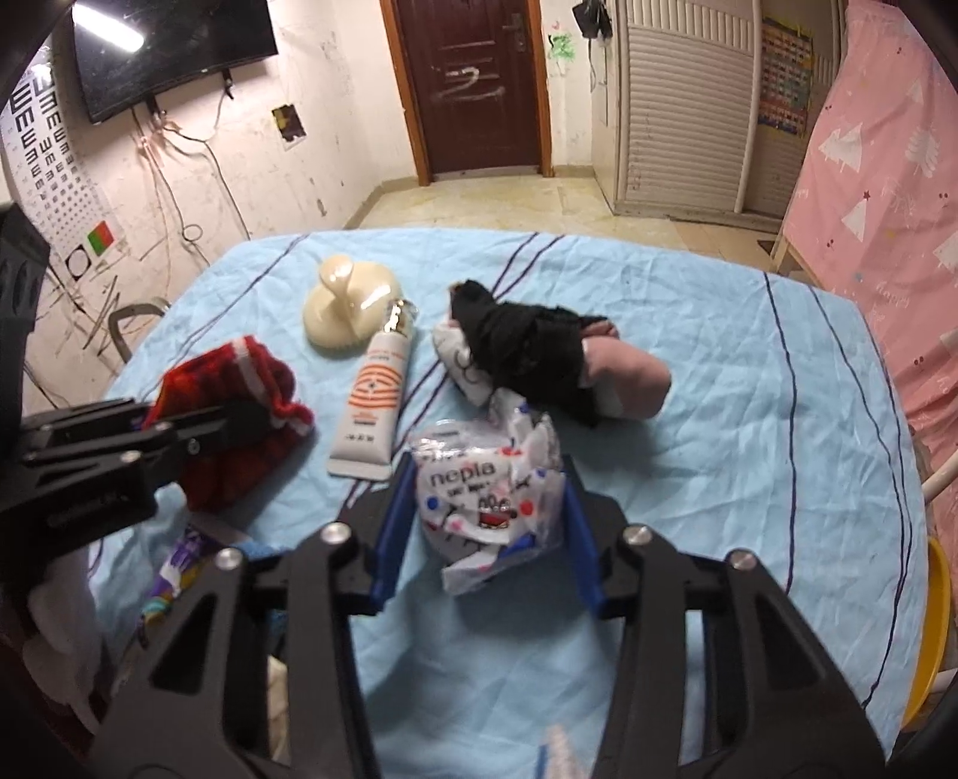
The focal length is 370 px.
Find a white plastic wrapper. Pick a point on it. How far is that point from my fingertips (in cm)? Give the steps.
Where the fingertips would meet: at (488, 480), depth ≈ 12.9 cm
White plastic wrapper: at (490, 482), depth ≈ 10.1 cm
Forward = object depth − fingertip depth = 10.1 − 12.9 = -2.8 cm
Right of the fingertips ≈ 0.0 cm
Down from the fingertips ≈ -0.7 cm
Total distance = √(forward² + right² + down²) = √((-2.8)² + 0.0² + (-0.7)²) = 2.9 cm
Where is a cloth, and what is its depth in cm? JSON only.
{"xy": [240, 369], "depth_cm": 12.5}
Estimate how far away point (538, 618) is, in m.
0.10
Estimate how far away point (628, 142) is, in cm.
141.0
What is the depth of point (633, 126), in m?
1.34
